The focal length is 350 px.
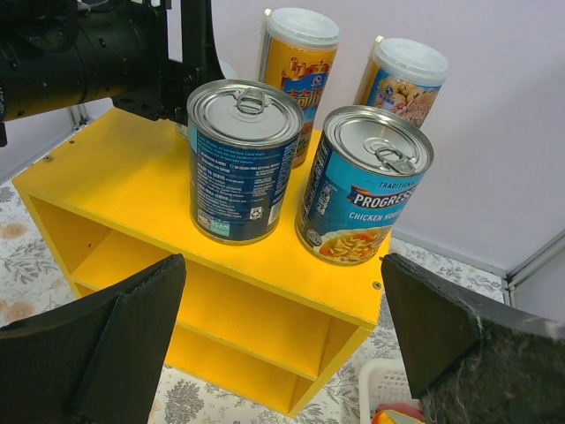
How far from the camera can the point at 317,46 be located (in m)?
0.286

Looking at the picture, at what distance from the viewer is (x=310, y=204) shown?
0.952ft

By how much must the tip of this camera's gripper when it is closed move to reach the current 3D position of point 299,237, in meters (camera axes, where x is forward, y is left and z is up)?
(0.172, -0.014, -0.001)

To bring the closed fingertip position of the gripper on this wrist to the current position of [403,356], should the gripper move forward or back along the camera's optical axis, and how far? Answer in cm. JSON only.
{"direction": "back", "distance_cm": 2.5}

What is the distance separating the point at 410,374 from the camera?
0.117 meters

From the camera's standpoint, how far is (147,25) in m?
0.243

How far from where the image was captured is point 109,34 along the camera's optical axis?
0.745 ft

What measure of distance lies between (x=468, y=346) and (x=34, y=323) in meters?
0.098

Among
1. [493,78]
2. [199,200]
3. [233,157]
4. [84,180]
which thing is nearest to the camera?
[233,157]

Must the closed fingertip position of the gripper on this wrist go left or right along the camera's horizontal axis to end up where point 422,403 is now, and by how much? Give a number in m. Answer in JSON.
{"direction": "right", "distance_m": 0.043}

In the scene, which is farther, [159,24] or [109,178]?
[109,178]

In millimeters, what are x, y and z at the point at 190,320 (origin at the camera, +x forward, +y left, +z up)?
(412, 114, -124)

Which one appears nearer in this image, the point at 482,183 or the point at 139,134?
the point at 139,134

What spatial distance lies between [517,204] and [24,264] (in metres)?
0.966

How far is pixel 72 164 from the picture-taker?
1.094 ft

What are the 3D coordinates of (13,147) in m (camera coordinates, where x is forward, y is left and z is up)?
(0.782, 0.623, 0.156)

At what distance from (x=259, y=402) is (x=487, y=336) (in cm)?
54.0

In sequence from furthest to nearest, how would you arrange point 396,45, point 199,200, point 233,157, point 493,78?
point 493,78, point 396,45, point 199,200, point 233,157

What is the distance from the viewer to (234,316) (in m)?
0.426

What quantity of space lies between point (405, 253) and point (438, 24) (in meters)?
0.474

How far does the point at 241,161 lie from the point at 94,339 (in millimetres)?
169

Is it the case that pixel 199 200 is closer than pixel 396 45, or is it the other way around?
pixel 199 200

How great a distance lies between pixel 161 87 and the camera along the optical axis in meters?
0.269

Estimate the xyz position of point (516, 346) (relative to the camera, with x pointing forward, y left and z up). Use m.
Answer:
(0.062, -0.042, -0.024)

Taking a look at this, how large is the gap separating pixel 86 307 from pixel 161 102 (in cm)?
22.3

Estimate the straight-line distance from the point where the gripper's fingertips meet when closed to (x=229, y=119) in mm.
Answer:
136

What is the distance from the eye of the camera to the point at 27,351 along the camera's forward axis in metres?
0.060
